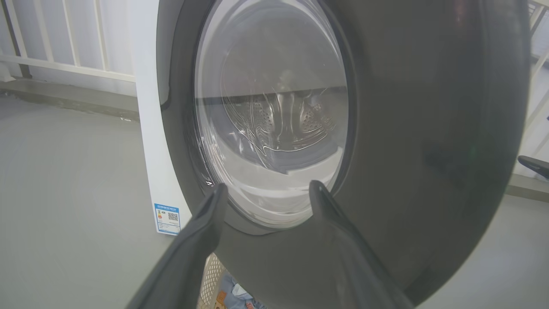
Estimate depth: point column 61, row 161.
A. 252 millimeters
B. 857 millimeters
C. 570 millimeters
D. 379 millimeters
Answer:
B.
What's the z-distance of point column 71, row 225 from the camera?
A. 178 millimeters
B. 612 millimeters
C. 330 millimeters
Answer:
B.
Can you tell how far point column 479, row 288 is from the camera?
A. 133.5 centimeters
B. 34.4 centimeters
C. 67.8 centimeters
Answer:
C.
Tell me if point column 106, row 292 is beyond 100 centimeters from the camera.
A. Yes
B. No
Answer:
B.
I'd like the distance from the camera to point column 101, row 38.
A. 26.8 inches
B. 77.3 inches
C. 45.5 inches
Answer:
C.
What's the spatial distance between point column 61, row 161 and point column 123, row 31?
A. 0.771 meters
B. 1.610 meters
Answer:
A.
